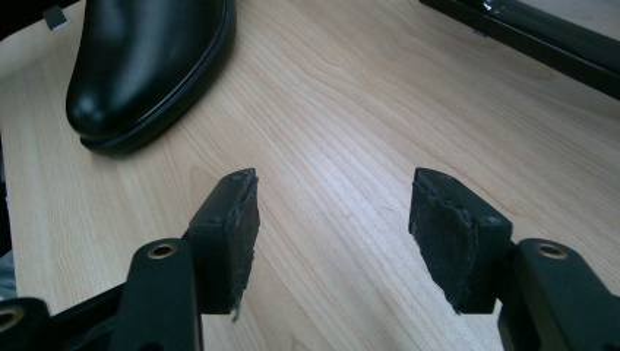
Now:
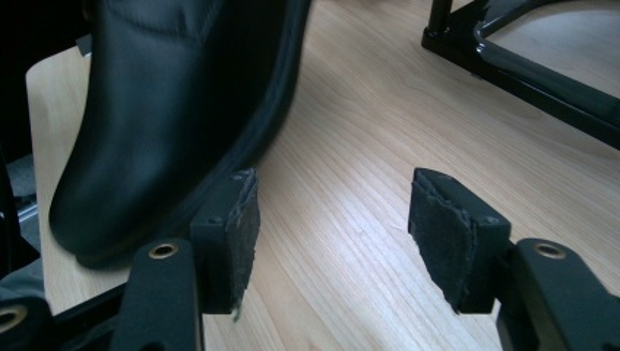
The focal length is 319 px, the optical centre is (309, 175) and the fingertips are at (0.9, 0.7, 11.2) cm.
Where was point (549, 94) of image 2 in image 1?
[563, 50]
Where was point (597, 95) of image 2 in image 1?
[617, 48]
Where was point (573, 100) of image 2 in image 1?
[592, 55]
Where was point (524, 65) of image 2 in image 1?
[535, 16]
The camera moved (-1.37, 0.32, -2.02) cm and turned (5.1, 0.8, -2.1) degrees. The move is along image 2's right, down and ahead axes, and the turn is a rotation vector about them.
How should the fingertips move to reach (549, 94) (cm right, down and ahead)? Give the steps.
In image 1: (563, 50)
Lens distortion: small
Without the rotation = (563, 50) rotated by (-5.1, -0.8, 2.1) degrees = (552, 92)
Parallax in x = 552 - 549 = 3 px, too small to triangulate
Depth: about 22.7 cm
Right of the camera: about 17.3 cm
Down from the camera: about -5.8 cm
Offset = (right, down, depth) - fingertips = (17.3, -5.8, 22.7) - (0.9, 0.7, 11.2) = (16.4, -6.5, 11.5) cm
If I closed now, would that point be between the fingertips? no
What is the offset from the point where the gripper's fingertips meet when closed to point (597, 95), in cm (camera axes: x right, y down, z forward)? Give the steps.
In image 1: (617, 48)
Lens distortion: small
Without the rotation = (617, 48) rotated by (-5.1, -0.8, 2.1) degrees = (604, 92)
Parallax in x = 604 - 597 = 7 px, too small to triangulate
Depth: about 21.9 cm
Right of the camera: about 20.0 cm
Down from the camera: about -5.5 cm
Offset = (right, down, depth) - fingertips = (20.0, -5.5, 21.9) - (0.9, 0.7, 11.2) = (19.1, -6.2, 10.7) cm
If I closed now, would that point be between the fingertips? no
